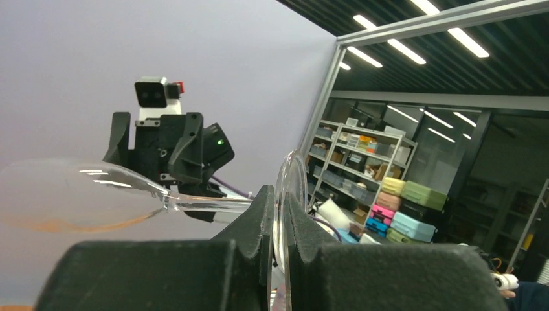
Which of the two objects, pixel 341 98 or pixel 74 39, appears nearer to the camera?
pixel 74 39

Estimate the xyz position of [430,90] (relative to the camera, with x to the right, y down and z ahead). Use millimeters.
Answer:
(2356, -1062, 4335)

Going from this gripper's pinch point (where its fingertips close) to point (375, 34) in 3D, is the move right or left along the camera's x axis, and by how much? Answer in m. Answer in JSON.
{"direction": "right", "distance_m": 0.256}

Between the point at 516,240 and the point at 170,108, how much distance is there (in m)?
4.25

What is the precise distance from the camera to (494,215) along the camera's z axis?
11.389 feet

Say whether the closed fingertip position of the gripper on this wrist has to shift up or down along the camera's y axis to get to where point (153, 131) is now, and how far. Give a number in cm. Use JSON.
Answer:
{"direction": "up", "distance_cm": 5.9}

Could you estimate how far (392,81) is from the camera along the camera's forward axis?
4.59 meters

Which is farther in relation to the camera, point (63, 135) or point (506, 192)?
point (506, 192)

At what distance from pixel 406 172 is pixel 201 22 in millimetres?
4297

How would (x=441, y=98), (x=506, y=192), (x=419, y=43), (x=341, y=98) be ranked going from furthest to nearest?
1. (x=341, y=98)
2. (x=441, y=98)
3. (x=506, y=192)
4. (x=419, y=43)

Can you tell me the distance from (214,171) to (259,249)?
441 millimetres

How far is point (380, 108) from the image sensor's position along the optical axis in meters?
4.93

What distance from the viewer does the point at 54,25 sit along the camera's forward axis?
602 mm

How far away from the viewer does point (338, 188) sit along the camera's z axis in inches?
190.48

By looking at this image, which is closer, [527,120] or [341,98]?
[527,120]

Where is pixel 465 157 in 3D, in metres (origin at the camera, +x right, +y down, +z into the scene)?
(2.552, -0.018, 3.791)

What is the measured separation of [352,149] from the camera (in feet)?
15.86

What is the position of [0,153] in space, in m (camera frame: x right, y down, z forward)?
(-0.623, -0.012, 0.617)

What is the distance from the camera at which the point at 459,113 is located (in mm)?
4055

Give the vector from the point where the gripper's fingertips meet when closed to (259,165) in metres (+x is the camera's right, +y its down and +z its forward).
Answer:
(-0.063, 0.004, 0.734)

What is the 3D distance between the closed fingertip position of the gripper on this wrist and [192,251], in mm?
117

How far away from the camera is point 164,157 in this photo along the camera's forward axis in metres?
0.40

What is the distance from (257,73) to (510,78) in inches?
141.03

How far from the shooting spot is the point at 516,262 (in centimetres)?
312.1

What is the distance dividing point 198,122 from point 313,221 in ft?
1.10

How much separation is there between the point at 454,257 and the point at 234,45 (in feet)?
2.66

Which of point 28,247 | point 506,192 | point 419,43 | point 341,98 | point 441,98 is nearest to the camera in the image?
point 28,247
